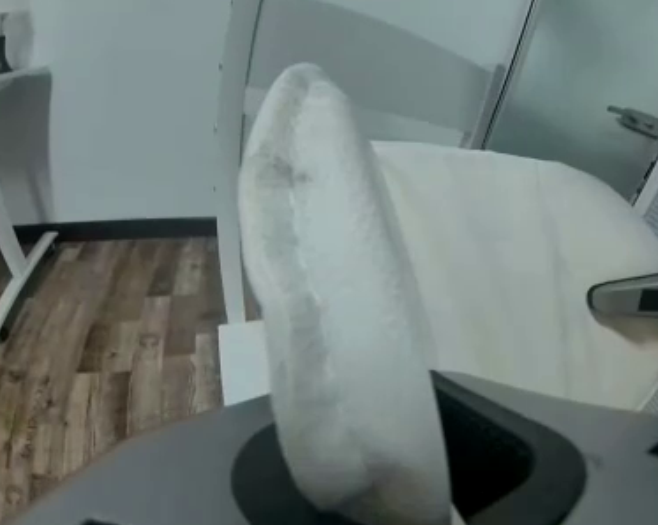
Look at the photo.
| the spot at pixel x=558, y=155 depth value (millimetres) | 894 |
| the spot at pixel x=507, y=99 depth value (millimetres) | 1122 |
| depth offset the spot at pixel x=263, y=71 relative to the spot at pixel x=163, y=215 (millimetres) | -1013 |
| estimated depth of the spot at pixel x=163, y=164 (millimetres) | 1116 |
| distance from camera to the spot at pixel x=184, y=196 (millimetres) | 1226 |
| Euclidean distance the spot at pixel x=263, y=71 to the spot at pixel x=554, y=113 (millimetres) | 1404 |
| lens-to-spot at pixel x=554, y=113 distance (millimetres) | 868 |
